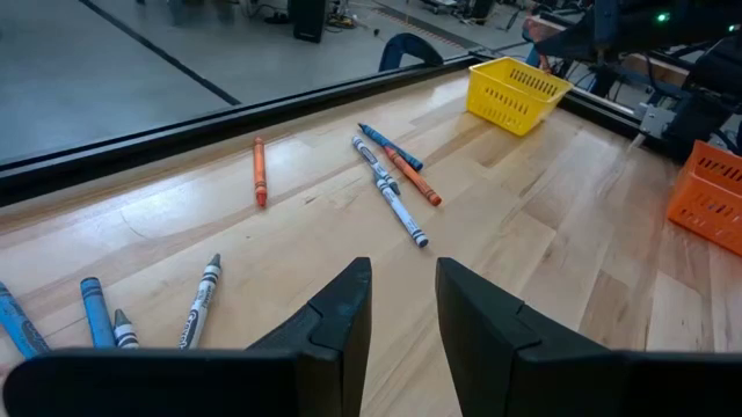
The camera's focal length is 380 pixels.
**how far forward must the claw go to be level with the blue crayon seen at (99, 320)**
5.7 cm

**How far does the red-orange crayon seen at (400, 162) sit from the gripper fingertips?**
26.6 cm

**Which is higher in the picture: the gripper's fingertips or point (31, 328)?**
the gripper's fingertips

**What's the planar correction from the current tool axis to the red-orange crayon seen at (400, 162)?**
right 1.5 cm, down 2.5 cm

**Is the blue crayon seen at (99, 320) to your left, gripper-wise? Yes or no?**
yes

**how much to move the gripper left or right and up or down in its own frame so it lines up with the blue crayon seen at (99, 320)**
left 14.5 cm, down 5.7 cm

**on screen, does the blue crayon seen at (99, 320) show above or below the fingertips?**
below

